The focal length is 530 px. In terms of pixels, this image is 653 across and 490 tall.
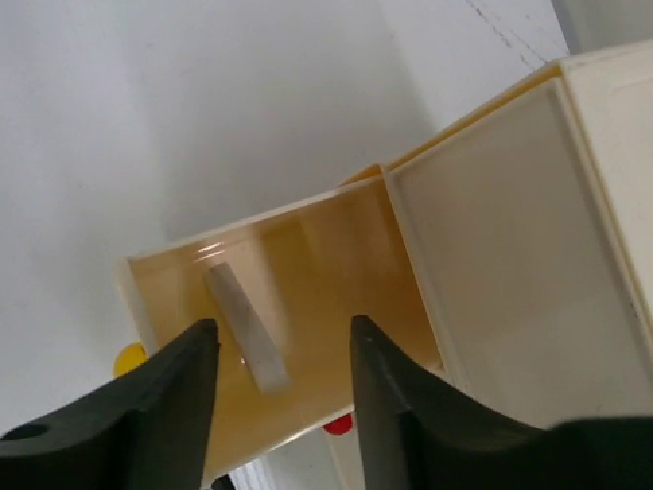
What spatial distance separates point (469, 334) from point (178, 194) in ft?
0.681

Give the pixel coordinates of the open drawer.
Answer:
(315,271)

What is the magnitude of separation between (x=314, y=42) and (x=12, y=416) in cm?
29.8

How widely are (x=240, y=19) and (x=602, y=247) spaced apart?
30.0cm

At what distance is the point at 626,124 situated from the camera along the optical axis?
4.89 inches

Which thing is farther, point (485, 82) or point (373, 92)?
point (485, 82)

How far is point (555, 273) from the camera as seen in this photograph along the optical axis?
0.136 meters

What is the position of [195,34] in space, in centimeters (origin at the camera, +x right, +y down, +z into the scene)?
(-8.4, -13.5, 33.9)

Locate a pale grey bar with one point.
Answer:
(247, 326)

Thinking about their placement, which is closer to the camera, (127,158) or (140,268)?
(140,268)

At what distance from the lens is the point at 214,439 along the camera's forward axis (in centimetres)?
16.8

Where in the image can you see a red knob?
(337,427)

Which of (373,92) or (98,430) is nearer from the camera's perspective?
(98,430)

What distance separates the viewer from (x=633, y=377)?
124 mm

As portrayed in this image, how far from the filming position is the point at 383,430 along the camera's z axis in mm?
87

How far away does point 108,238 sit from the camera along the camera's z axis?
11.80 inches

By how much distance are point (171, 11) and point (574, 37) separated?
0.353 metres

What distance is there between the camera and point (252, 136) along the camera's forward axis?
1.128ft

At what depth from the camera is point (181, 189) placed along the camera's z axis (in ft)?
1.052

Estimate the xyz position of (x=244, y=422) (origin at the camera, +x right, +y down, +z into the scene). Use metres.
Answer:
(-0.028, 0.061, 0.179)
